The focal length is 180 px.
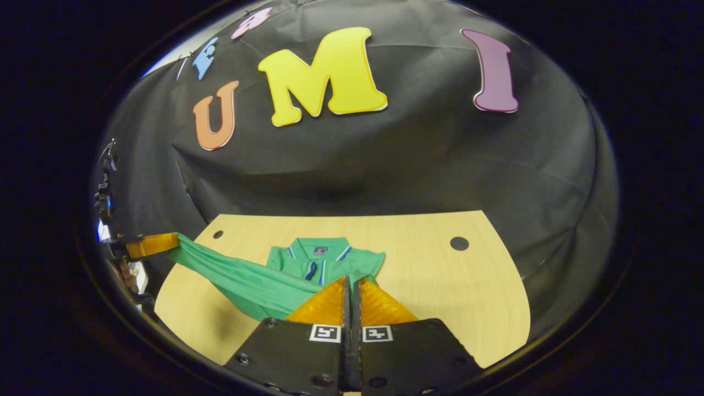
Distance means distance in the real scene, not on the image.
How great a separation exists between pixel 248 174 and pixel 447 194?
692mm

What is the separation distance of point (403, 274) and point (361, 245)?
5.53 inches

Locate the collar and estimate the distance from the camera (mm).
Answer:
(319,252), 431 mm

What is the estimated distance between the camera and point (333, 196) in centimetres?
59.3

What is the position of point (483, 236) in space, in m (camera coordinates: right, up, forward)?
(0.362, -0.067, 0.387)

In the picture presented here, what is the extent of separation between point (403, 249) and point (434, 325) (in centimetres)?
35.8

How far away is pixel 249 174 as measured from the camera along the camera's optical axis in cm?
58.1

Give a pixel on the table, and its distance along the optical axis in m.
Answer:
[440, 286], 0.303 m

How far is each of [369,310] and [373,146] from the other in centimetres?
45.5

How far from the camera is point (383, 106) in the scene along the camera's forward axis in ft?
1.215

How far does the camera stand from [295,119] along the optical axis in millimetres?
428

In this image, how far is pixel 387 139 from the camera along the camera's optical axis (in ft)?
1.417

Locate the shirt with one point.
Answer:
[253,278]

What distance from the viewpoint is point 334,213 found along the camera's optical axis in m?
0.642

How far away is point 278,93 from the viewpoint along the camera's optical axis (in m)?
0.372

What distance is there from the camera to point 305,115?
416 millimetres

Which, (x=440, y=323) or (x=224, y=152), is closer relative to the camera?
(x=440, y=323)

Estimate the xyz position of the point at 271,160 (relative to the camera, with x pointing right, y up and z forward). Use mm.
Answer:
(-254, 202, 533)

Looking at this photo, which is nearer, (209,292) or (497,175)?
(209,292)

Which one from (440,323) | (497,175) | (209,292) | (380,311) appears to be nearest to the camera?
(440,323)
